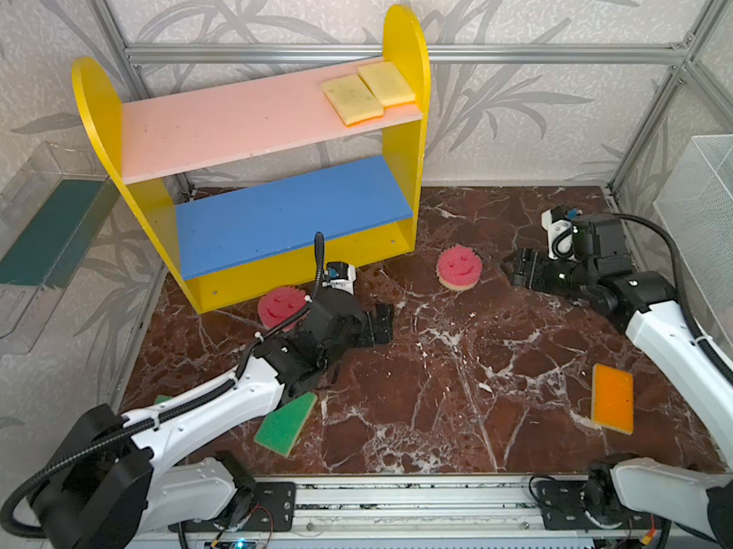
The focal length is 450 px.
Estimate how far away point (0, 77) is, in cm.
67.9
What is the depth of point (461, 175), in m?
1.265
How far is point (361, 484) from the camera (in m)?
0.786
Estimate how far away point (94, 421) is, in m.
0.437
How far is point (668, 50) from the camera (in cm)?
96.8
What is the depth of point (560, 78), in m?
1.048
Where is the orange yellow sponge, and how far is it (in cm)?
(612, 394), 86.5 cm
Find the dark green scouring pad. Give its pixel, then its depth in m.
(54, 241), 0.646 m
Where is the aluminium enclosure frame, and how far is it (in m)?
(202, 54), 0.954 m
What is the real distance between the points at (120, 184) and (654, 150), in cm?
117.1
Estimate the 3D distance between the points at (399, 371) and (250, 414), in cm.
41.1
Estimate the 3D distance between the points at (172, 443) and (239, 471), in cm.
26.1
